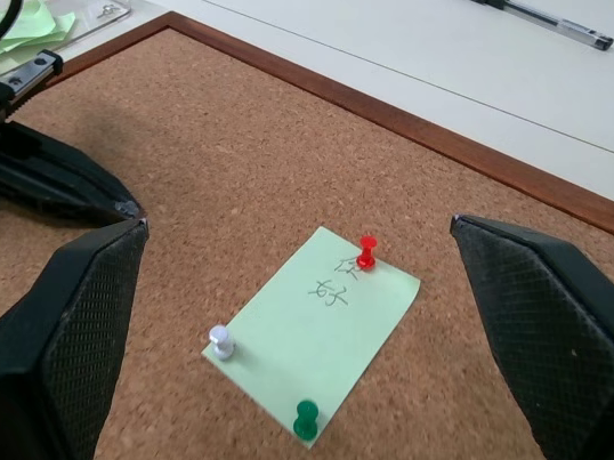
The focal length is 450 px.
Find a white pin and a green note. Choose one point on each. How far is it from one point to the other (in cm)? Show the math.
White pin: pixel (223, 344), depth ≈ 16.4 cm
Green note: pixel (316, 327), depth ≈ 17.2 cm
Difference in the image plane ≈ 3.6 cm
Depth difference = 17.2 - 16.4 = 0.8 cm
Straight-line distance = √(difference in the image plane² + depth difference²) = √(3.6² + 0.8²) = 3.7 cm
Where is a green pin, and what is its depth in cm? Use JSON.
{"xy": [307, 418], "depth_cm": 14.7}
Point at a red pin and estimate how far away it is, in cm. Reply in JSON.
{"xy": [364, 251], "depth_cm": 18.3}
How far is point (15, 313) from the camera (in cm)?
6.4
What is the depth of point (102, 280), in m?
0.075
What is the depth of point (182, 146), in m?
0.253
